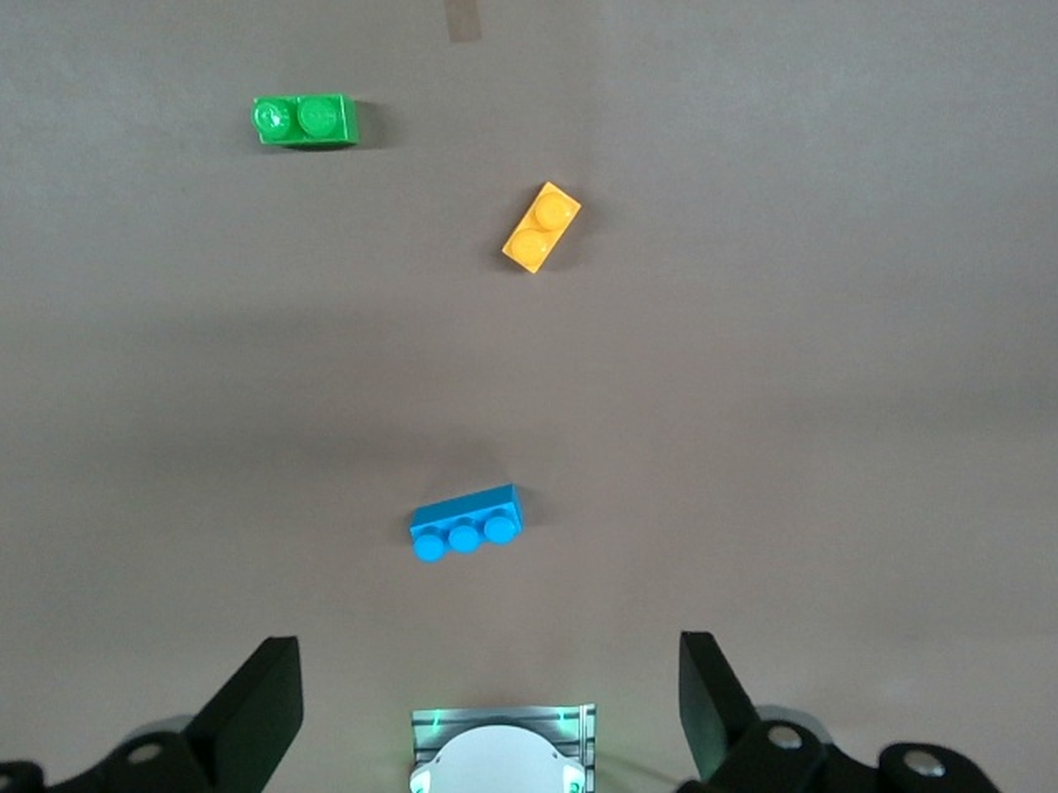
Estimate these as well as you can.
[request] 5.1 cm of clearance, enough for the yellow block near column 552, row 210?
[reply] Yes
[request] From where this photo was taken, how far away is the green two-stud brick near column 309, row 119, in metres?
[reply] 0.442 m
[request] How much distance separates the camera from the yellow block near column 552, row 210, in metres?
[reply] 0.467 m
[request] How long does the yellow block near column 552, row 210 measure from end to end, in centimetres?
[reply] 6.0 cm
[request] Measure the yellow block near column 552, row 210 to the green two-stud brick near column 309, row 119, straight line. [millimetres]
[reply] 180 mm
